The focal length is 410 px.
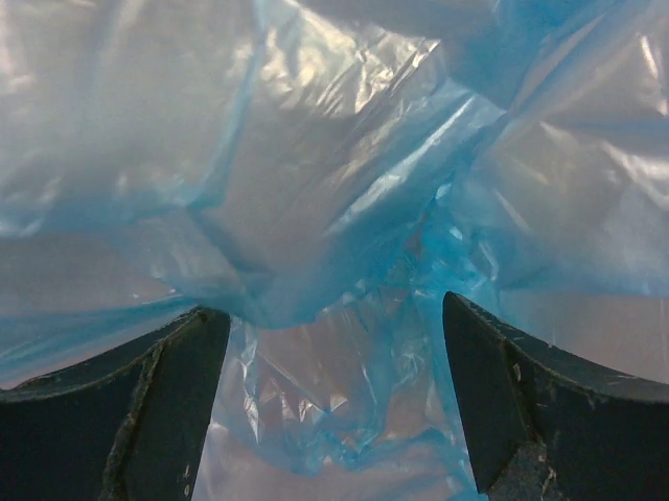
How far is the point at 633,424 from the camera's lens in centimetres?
5.3

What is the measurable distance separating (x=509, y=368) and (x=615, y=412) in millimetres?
35

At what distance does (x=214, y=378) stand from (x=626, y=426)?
0.370ft

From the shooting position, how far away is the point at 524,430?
8.5 cm

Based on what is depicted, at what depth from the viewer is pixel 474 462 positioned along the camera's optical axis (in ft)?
0.382

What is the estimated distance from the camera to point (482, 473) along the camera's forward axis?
0.110m

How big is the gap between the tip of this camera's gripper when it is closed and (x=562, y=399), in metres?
0.089

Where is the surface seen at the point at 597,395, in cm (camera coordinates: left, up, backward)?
(-3.9, -2.2, -6.1)

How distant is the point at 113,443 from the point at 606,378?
0.091 meters

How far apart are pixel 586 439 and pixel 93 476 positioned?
0.081 meters

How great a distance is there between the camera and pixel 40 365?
191 millimetres

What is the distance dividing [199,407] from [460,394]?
80 mm

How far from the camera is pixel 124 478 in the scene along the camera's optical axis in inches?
3.04

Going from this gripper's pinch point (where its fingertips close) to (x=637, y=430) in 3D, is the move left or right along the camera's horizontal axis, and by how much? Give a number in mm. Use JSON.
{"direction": "right", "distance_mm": 41}

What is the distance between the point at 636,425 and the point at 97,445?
3.21 inches

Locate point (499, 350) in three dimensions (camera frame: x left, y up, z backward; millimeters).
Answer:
(-38, -24, -98)

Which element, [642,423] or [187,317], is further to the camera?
[187,317]

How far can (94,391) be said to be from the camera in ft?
0.224

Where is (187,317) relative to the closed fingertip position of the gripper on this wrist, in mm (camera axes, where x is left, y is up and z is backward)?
(42, 1, 32)

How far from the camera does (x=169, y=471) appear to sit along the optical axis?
97 mm

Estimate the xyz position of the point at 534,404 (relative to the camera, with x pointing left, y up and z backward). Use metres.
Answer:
(-0.038, -0.030, -0.080)

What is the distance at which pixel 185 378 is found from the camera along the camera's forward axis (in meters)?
0.106
